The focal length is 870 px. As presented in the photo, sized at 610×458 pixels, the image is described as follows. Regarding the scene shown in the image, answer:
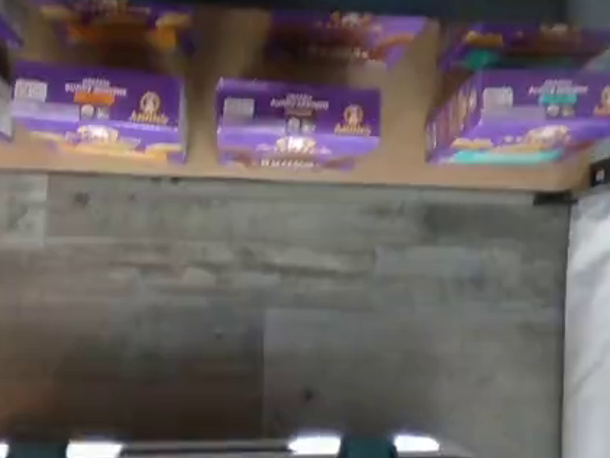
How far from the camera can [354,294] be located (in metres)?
1.010

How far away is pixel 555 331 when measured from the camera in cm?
102.7

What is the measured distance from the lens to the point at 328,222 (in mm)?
1013

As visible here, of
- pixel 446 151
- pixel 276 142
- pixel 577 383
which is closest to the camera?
pixel 276 142

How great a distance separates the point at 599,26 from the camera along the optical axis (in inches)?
13.74

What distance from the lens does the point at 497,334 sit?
1022mm

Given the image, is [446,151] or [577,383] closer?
[446,151]

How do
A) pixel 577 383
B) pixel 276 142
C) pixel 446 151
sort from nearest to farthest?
pixel 276 142 → pixel 446 151 → pixel 577 383

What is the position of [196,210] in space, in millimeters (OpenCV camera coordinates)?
(-125, -21, 999)

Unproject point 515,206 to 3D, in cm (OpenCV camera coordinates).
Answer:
(24.7, -2.7, 103.3)

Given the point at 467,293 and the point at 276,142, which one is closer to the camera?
the point at 276,142

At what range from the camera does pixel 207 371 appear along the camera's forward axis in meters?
0.988

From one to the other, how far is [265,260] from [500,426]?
0.329 metres

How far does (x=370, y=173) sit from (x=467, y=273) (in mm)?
178

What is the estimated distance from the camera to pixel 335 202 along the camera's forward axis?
101.5 cm

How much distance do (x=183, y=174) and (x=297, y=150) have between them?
186 mm

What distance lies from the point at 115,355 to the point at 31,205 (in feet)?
0.638

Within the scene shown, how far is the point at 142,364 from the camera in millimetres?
982

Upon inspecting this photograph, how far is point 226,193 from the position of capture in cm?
100.4

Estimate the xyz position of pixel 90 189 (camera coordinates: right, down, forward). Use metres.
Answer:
(-0.244, -0.045, 0.988)

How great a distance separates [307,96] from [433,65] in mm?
276

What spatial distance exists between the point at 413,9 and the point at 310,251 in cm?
68.1

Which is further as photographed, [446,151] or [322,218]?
[322,218]
